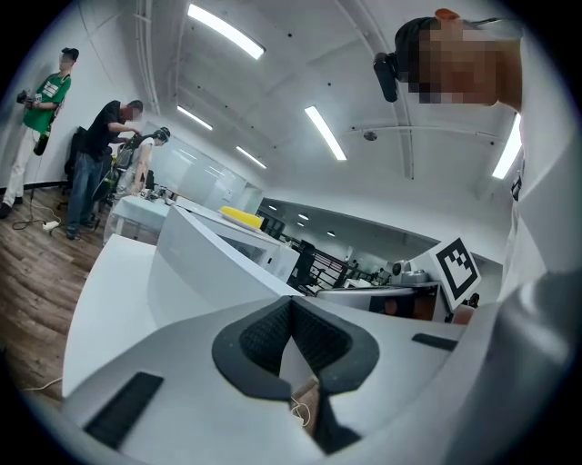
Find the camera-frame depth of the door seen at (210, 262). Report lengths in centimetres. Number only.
15.6
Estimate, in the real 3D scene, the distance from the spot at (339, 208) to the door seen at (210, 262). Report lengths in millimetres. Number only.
3653
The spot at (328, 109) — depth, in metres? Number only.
2.183
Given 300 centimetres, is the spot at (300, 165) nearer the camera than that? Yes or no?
No
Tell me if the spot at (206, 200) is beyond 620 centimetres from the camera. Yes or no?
No
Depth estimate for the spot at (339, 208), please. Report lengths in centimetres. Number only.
346.8
